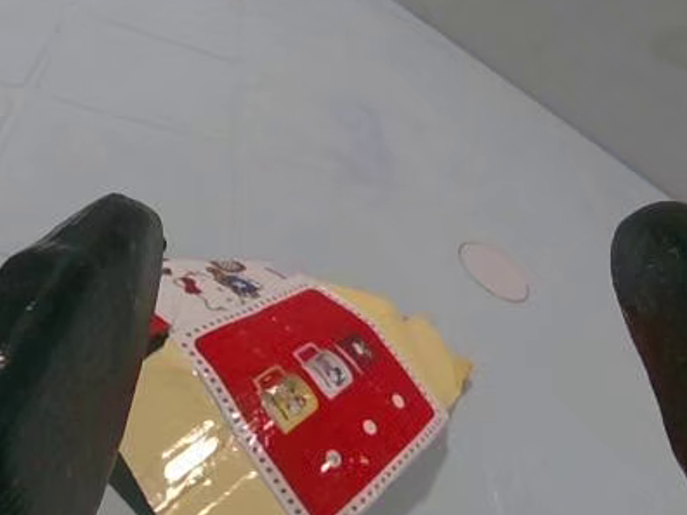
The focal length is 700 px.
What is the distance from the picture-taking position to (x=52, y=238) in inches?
3.17

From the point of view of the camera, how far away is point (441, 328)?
13.81 inches

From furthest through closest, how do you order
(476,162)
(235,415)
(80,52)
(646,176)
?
(646,176) > (476,162) > (80,52) > (235,415)

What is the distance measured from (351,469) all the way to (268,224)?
0.468 ft

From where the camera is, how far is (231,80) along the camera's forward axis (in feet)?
1.44

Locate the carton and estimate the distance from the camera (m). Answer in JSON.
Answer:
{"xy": [288, 420], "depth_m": 0.232}

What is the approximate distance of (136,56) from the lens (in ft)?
1.32

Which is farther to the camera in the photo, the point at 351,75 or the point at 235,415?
the point at 351,75

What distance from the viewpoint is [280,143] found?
1.348 ft

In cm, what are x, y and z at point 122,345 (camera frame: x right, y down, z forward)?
(-2.7, 1.1, 8.6)

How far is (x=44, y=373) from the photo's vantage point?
0.06 meters

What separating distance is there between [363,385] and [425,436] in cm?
3.2

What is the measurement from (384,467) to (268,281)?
0.285 feet

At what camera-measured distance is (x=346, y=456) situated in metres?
0.24

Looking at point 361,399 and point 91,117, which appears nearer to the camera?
point 361,399

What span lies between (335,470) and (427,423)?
51 millimetres

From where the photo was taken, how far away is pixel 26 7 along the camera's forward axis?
0.39 metres

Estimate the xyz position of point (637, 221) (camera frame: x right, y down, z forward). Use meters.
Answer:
(0.041, -0.005, 0.097)
